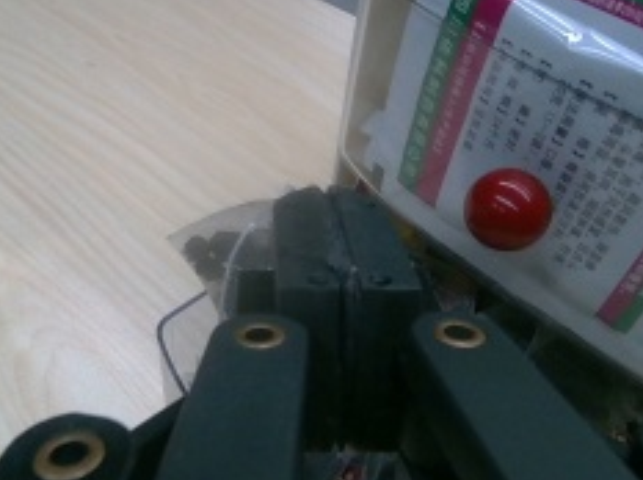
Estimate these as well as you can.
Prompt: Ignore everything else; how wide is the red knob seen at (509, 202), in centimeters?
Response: I'd say 1.7 centimeters.

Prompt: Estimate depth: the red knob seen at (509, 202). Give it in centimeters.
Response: I'd say 12.1 centimeters.

